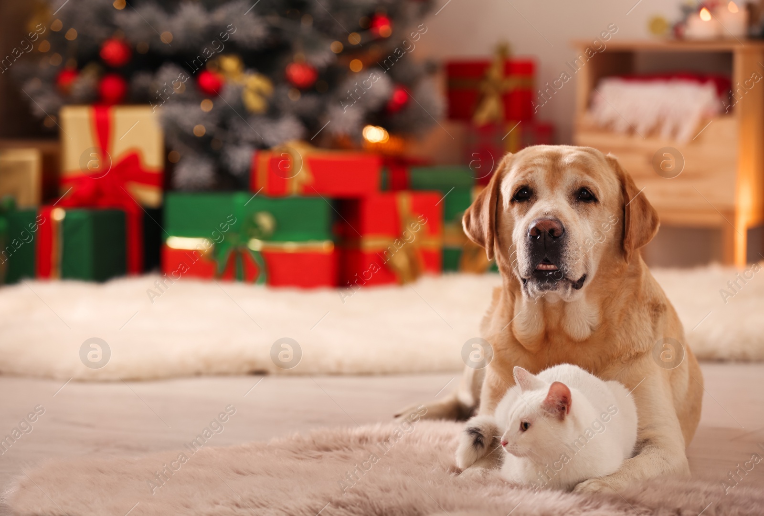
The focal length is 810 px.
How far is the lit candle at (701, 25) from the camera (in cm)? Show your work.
Edges: (684, 29), (718, 29)
Actual size ≈ 17.9 cm
Size in the image = 718 - 684 = 34 px
Distance from the camera = focal length * actual size / size in the image = 810 * 17.9 / 34 = 426.4 cm
